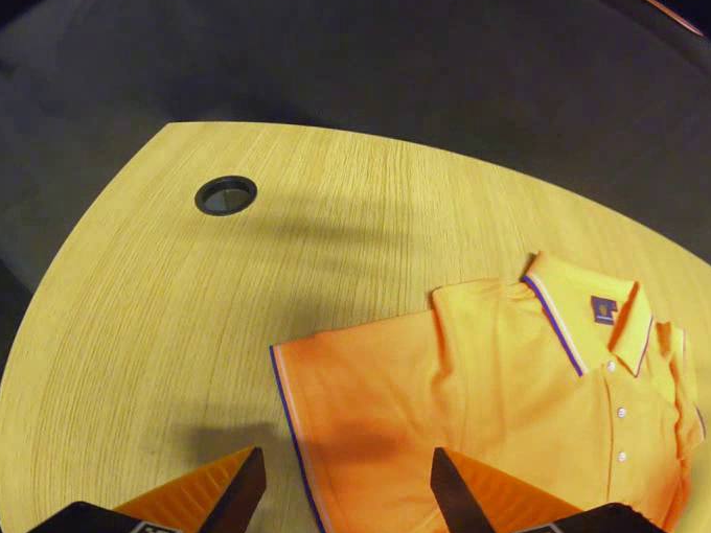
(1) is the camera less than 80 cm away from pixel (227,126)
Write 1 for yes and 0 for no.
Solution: 1
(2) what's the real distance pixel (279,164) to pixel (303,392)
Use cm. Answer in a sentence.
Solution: Between pixel (279,164) and pixel (303,392), the distance is 25 cm.
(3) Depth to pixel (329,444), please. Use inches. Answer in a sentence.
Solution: Pixel (329,444) appears at a camera distance of 7 in.
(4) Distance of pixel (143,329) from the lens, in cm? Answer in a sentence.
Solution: From where the picture was taken, pixel (143,329) is about 20 cm away.
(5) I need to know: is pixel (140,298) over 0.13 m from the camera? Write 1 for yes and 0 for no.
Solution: 1
